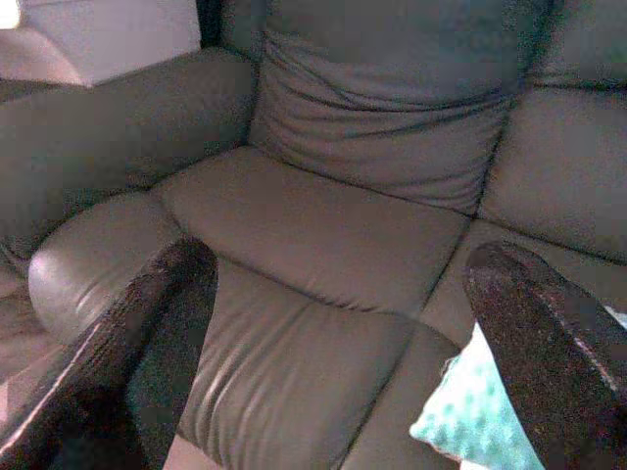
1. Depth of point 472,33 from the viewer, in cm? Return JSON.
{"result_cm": 61.5}
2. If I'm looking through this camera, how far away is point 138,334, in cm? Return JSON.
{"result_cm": 6.3}
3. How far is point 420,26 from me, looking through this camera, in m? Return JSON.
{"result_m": 0.627}
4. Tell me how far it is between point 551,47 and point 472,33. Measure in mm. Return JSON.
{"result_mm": 122}
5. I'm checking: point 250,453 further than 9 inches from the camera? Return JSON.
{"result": true}
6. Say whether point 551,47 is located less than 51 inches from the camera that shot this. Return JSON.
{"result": true}
